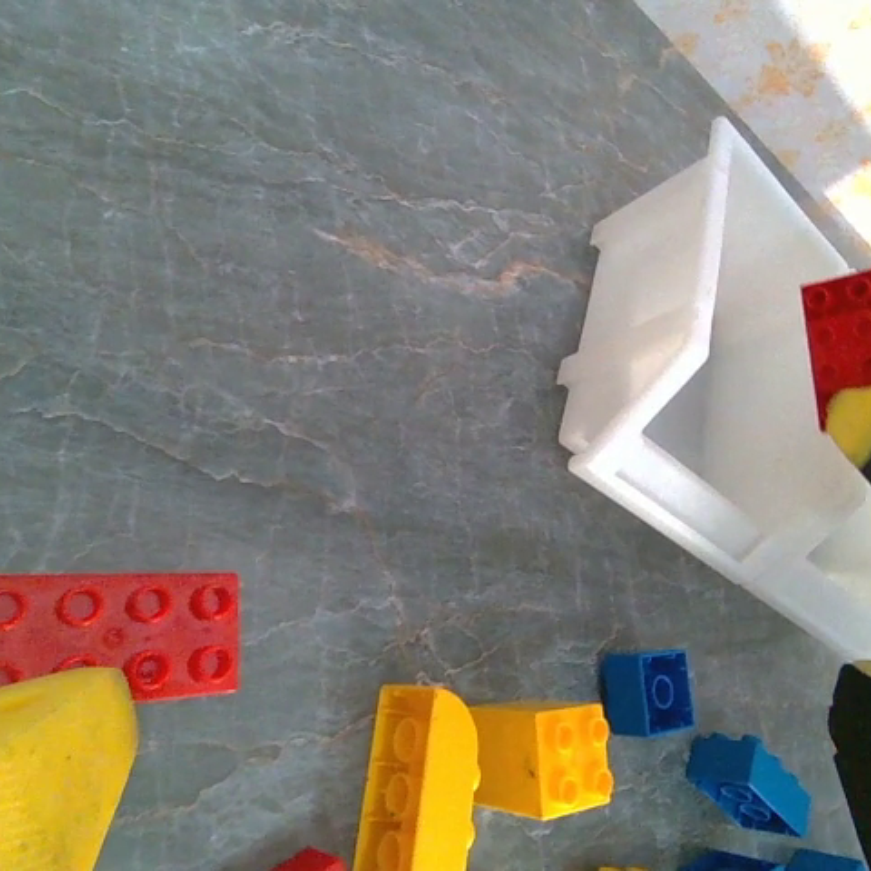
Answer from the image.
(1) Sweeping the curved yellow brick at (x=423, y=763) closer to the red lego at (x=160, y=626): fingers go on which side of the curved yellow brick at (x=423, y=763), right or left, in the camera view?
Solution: Right
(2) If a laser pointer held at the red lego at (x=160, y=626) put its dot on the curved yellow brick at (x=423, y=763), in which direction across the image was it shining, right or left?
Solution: Right
